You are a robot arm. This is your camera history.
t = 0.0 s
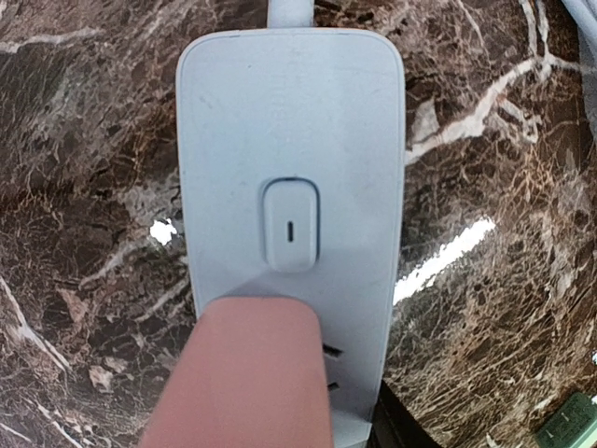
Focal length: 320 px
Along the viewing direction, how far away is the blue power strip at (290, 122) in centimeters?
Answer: 5.6
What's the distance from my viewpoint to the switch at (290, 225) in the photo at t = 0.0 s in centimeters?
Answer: 6.0
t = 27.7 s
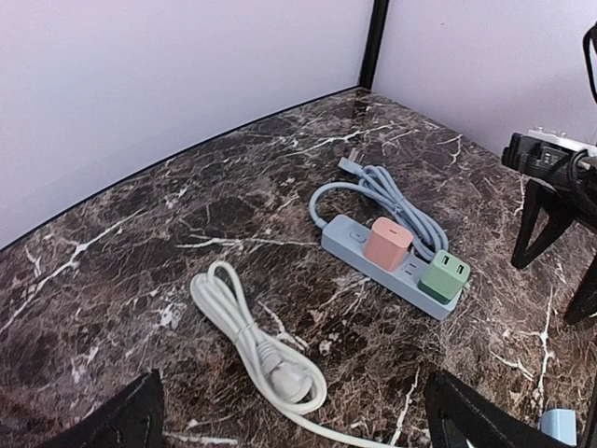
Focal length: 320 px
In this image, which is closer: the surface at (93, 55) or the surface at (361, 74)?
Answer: surface at (93, 55)
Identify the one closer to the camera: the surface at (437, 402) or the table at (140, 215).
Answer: surface at (437, 402)
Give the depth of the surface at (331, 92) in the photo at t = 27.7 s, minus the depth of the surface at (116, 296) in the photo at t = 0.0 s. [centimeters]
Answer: 67.5
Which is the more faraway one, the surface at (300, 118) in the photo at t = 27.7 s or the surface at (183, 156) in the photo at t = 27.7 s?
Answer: surface at (300, 118) in the photo at t = 27.7 s
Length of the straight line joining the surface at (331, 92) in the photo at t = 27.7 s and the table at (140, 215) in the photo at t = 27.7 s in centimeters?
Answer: 58.7
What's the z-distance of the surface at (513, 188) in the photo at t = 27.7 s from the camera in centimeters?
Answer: 52.8
